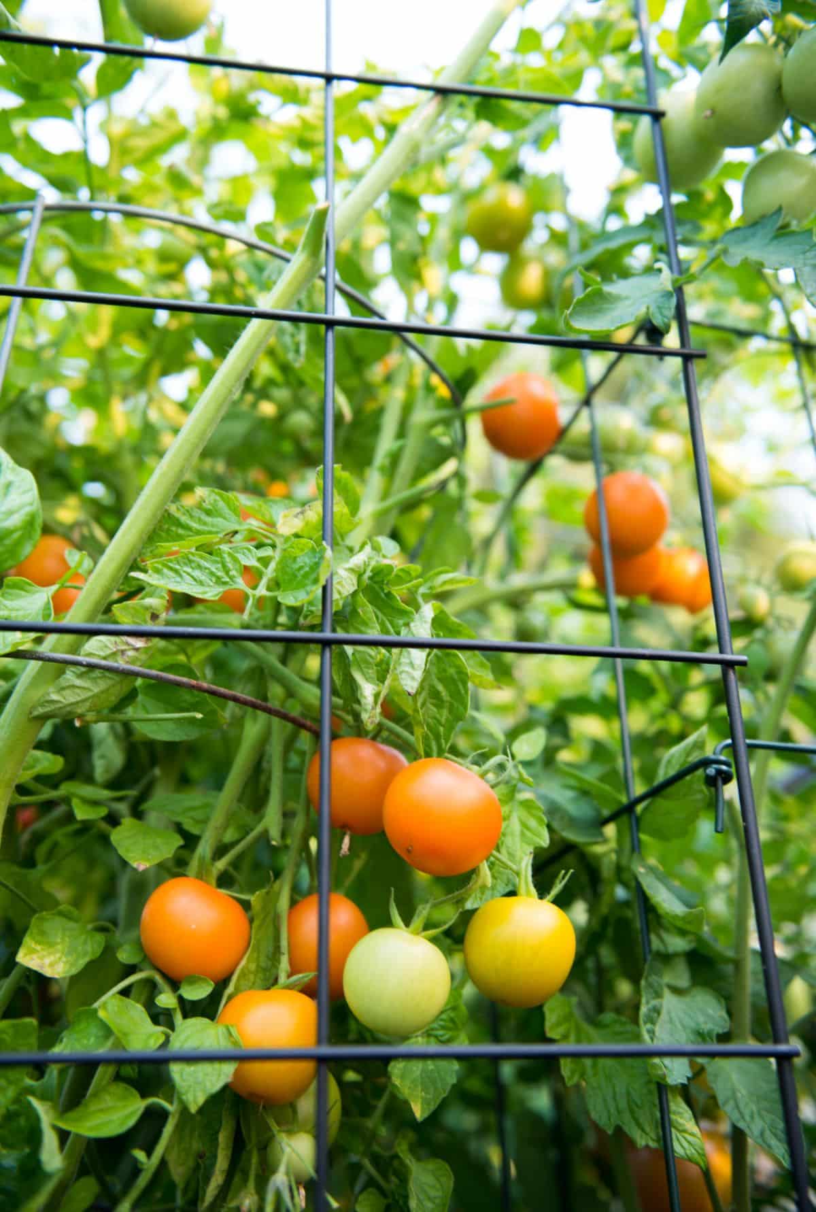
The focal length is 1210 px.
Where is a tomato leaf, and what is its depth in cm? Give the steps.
Position in the image: (620, 1081)
Opposite edges: (548, 1001), (698, 1165)
Apparent size = √((698 − 548)² + (1165 − 1001)²) = 222 px
Actual size ≈ 8.1 cm
Depth = focal length × actual size / apparent size = 1210 × 8.1 / 222 = 44.1 cm
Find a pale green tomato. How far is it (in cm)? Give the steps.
Position in the image: (396, 982)
Opposite edges: (355, 945), (434, 1017)
Apparent size = √((434 − 355)² + (1017 − 945)²) = 107 px
Actual size ≈ 3.4 cm
Depth = focal length × actual size / apparent size = 1210 × 3.4 / 107 = 38.4 cm
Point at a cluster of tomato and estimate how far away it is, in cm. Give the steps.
Position in the image: (366, 955)
Opposite edges: (173, 977), (501, 828)
Apparent size = √((501 − 173)² + (977 − 828)²) = 360 px
Actual size ≈ 12.1 cm
Depth = focal length × actual size / apparent size = 1210 × 12.1 / 360 = 40.7 cm
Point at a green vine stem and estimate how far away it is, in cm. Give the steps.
Position in the image: (230, 793)
Opposite edges: (196, 877), (262, 715)
Apparent size = √((262 − 196)² + (877 − 715)²) = 175 px
Actual size ≈ 6.7 cm
Depth = focal length × actual size / apparent size = 1210 × 6.7 / 175 = 46.3 cm
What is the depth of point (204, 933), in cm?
40.7
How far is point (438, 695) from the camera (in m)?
0.43
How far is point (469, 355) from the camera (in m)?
0.63
